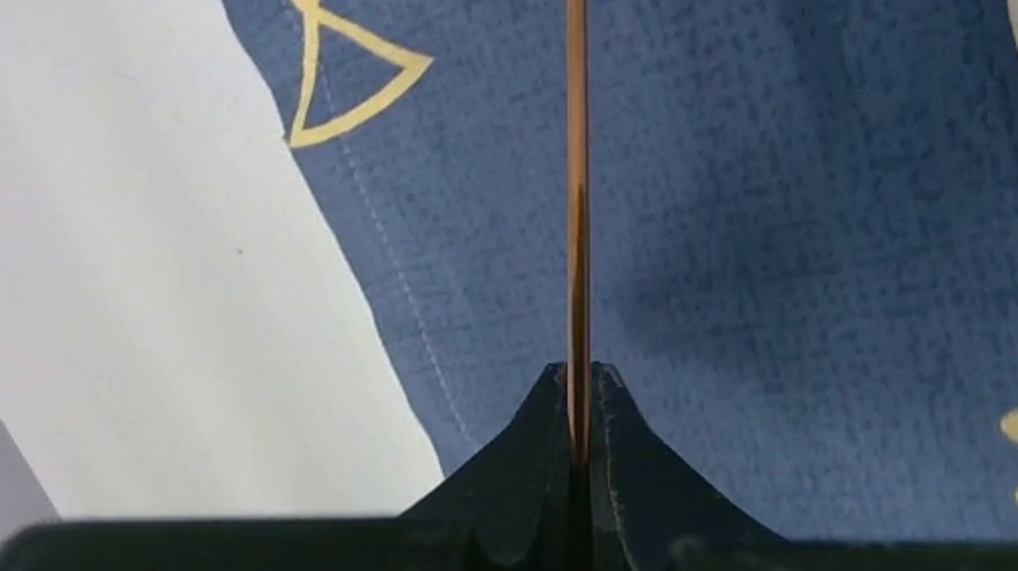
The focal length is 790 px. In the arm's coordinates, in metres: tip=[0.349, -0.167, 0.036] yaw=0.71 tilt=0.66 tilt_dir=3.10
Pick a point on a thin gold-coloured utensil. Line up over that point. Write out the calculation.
Thin gold-coloured utensil: at (576, 61)
Going straight down, the gripper lands at: (619, 351)
Gap right in the image ≈ -0.007 m
Gap up in the image ≈ 0.058 m
Image right, in the arm's axes = (cos(yaw), sin(yaw)) = (cos(0.71), sin(0.71)) = (0.758, 0.652)
Image up, in the arm's axes = (-sin(yaw), cos(yaw)) = (-0.652, 0.758)
Move = gap right × image right + gap up × image up = -0.007 × (0.758, 0.652) + 0.058 × (-0.652, 0.758) = (-0.043, 0.039) m
Target = tip + move = (0.349, -0.167) + (-0.043, 0.039) = (0.306, -0.128) m
Length of the move = √((-0.043)² + 0.039²) = 0.058 m
Lined up before moving (within 0.02 m)? 0.058 ≥ 0.02, so no
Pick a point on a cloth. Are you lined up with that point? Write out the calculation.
Cloth: at (790, 162)
Going straight down, the gripper lands at: (619, 351)
Gap right in the image ≈ 0.031 m
Gap up in the image ≈ 0.044 m
Image right, in the arm's axes = (cos(yaw), sin(yaw)) = (cos(0.71), sin(0.71)) = (0.758, 0.652)
Image up, in the arm's axes = (-sin(yaw), cos(yaw)) = (-0.652, 0.758)
Move = gap right × image right + gap up × image up = 0.031 × (0.758, 0.652) + 0.044 × (-0.652, 0.758) = (-0.005, 0.054) m
Target = tip + move = (0.349, -0.167) + (-0.005, 0.054) = (0.344, -0.113) m
Length of the move = √((-0.005)² + 0.054²) = 0.054 m
Lined up (within 0.02 m)? 0.054 ≥ 0.02, so no
